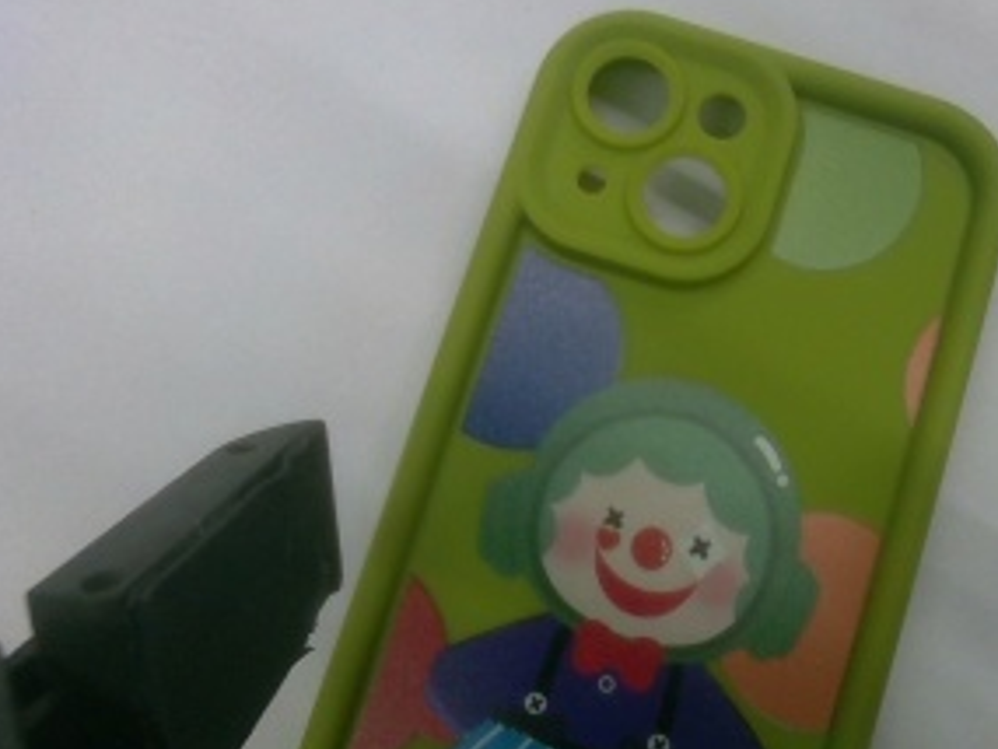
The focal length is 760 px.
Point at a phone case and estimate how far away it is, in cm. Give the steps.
Location: (614, 656)
Edges: (425, 399), (919, 553)
Apparent size = sqrt((919 - 425)^2 + (553 - 399)^2) = 517 px
Physical size ≈ 7.6 cm
Distance from the camera = focal length * physical size / apparent size = 760 * 7.6 / 517 = 11.2 cm
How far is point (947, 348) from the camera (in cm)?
11.3
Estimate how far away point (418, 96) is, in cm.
13.0
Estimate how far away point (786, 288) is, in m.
0.12
